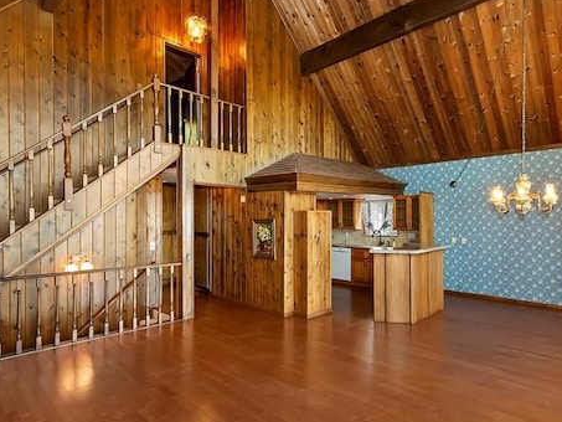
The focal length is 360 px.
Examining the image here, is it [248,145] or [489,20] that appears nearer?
[489,20]

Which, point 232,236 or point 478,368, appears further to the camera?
point 232,236

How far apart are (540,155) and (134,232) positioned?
24.2 ft

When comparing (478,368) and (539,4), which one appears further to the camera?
(539,4)

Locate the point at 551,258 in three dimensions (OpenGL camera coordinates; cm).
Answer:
(481, -85, -629)

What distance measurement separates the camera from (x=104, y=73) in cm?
612

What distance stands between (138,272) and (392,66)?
5.96m

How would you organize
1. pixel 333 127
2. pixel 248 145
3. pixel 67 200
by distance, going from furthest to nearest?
pixel 333 127 → pixel 248 145 → pixel 67 200

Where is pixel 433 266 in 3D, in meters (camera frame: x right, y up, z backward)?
(2.62, -0.95, -6.14)

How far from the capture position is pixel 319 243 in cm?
617

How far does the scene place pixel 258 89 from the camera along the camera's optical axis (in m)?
7.22

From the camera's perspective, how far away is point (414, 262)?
5.56 m

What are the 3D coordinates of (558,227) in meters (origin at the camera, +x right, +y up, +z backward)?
(4.89, -0.30, -6.22)

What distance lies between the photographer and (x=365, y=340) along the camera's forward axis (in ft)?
15.4

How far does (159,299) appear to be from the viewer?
563 centimetres

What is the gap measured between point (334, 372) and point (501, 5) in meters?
5.35

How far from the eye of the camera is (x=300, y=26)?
7.70 m

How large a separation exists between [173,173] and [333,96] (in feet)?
13.1

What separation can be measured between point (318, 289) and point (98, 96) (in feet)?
15.7

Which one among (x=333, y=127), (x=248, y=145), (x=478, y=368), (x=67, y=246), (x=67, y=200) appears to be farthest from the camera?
(x=333, y=127)

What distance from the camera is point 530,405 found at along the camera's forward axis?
298 cm

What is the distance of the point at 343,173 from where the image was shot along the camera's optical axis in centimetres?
726

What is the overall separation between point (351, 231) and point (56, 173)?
6.46 metres
